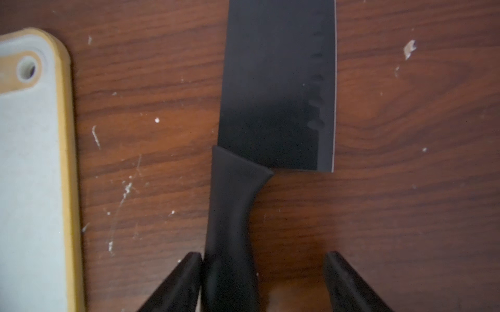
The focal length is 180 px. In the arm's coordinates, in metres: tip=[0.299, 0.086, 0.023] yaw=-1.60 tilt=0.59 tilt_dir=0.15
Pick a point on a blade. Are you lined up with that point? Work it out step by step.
Blade: at (276, 126)
Where the gripper would land: (258, 250)
Gap right in the picture ≈ 0.011 m
Gap up in the picture ≈ 0.068 m
Picture right, in the arm's axes = (cos(yaw), sin(yaw)) = (cos(-1.60), sin(-1.60)) = (-0.029, -1.000)
Picture up, in the arm's axes = (-sin(yaw), cos(yaw)) = (1.000, -0.029)
Move = gap right × picture right + gap up × picture up = 0.011 × (-0.029, -1.000) + 0.068 × (1.000, -0.029) = (0.068, -0.013) m
Goal = tip + move = (0.299, 0.086) + (0.068, -0.013) = (0.367, 0.073) m
Distance to move = √(0.068² + (-0.013)²) = 0.069 m
Lined up (within 0.02 m)? 0.069 ≥ 0.02, so no
